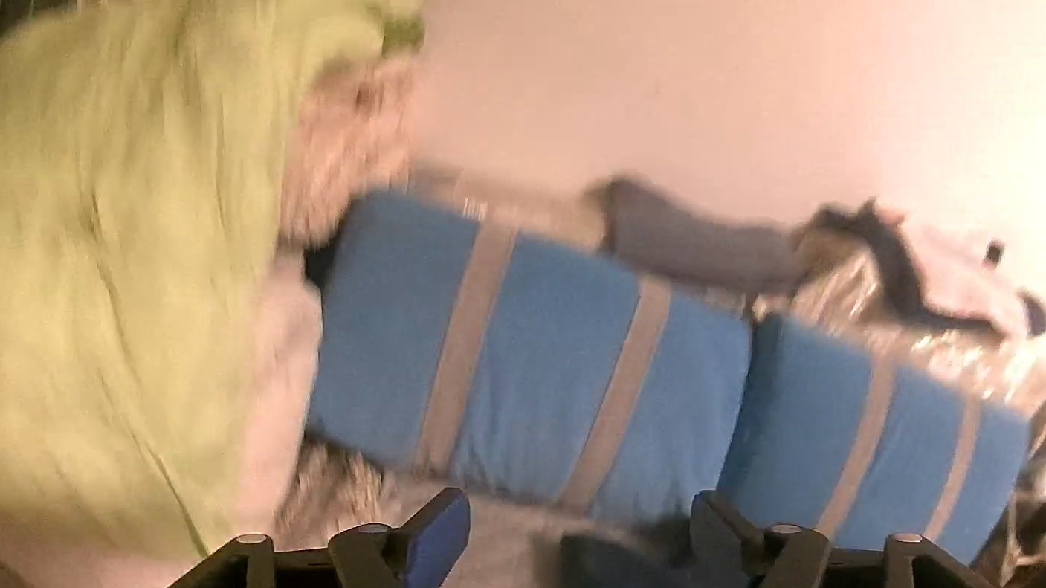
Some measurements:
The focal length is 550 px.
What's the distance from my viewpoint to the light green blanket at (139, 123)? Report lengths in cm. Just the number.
23.9
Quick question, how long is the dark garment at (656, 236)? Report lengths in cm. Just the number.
30.9
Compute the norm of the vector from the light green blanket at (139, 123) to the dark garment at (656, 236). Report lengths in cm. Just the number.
68.0
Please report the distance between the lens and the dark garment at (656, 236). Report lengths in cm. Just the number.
79.3
